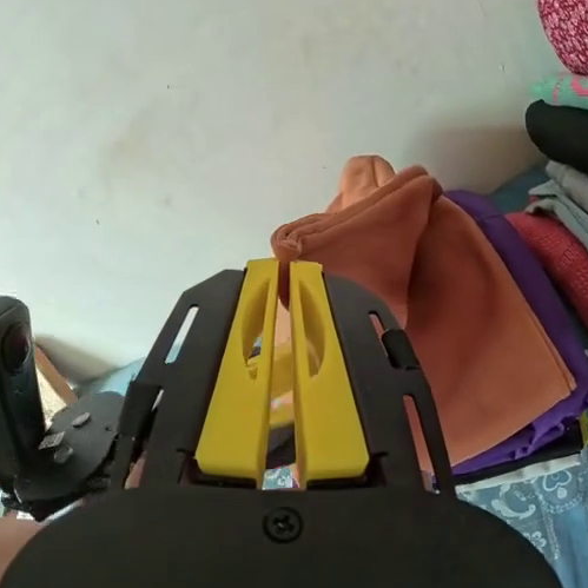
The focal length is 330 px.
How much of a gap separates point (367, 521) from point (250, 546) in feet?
0.064

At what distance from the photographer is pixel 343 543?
45 millimetres

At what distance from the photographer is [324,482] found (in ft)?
0.199

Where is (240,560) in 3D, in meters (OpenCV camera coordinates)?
(-0.008, 0.042, 0.042)

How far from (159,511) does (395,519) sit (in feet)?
0.131

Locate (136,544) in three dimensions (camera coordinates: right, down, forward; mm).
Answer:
(-25, 42, 42)

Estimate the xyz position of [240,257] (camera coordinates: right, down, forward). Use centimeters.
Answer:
(-12.5, -8.5, 76.2)

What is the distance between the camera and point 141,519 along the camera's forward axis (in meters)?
0.046

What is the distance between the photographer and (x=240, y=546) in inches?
1.74

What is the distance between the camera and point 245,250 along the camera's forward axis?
75.4 cm

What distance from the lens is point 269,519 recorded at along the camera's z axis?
4.8 cm

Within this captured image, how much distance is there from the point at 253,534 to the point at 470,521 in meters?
0.038

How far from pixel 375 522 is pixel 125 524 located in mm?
42

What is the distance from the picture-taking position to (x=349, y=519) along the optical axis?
0.049 metres

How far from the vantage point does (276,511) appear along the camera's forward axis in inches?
1.95

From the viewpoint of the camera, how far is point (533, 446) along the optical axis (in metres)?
0.272
